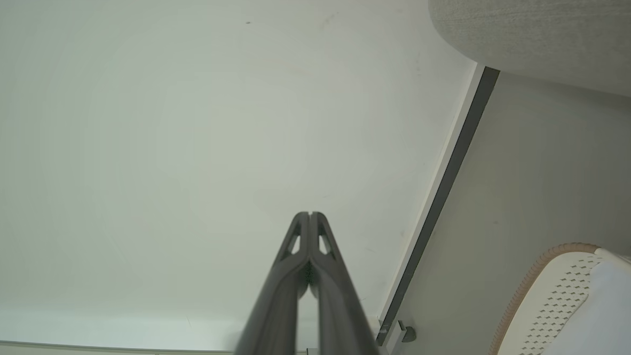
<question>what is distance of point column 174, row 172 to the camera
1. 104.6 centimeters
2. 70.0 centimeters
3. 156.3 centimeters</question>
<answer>2</answer>
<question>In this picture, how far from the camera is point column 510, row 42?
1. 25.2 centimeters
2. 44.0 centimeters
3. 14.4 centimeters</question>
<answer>1</answer>
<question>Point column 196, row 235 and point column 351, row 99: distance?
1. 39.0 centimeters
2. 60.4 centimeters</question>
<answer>2</answer>
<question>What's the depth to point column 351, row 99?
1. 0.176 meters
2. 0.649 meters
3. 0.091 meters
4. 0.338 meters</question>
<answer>2</answer>
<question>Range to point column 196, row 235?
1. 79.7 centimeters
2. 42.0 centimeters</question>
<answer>1</answer>
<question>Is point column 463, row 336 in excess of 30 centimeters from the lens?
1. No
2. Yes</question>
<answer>2</answer>
